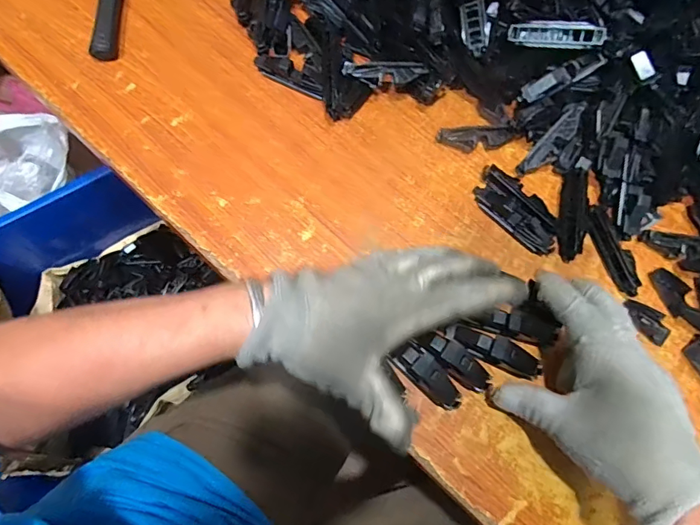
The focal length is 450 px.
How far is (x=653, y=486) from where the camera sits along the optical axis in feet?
0.864

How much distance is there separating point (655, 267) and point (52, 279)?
89.4 centimetres

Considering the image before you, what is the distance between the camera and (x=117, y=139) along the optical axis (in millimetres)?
385

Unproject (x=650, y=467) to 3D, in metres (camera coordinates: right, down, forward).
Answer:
(0.171, 0.117, 0.268)

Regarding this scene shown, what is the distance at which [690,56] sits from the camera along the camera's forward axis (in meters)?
0.380

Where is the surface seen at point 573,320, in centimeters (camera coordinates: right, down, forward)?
(15.3, 3.9, 31.8)

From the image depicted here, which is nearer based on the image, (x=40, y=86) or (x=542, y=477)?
(x=542, y=477)

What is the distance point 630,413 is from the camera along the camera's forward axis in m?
0.284

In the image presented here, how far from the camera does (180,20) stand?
0.433 m

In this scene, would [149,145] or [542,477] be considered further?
[149,145]

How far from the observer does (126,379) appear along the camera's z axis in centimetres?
27.2

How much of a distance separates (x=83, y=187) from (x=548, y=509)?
74.3 centimetres

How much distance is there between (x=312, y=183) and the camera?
0.396 meters

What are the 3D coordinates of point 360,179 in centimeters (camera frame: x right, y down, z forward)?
(0.9, -7.4, 40.2)

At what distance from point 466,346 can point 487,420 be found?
5.8 centimetres

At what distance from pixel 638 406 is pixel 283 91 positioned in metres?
0.372

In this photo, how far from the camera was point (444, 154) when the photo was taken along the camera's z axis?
42.0cm

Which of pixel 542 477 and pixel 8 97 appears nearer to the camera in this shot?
pixel 542 477

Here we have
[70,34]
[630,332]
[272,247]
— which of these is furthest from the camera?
[70,34]

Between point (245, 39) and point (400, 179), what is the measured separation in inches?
8.15

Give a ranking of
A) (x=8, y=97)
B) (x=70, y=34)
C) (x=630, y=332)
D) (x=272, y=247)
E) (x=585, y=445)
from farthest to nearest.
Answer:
1. (x=8, y=97)
2. (x=70, y=34)
3. (x=272, y=247)
4. (x=630, y=332)
5. (x=585, y=445)

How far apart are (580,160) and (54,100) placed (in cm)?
47.6

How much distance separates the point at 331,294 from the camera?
11.42 inches
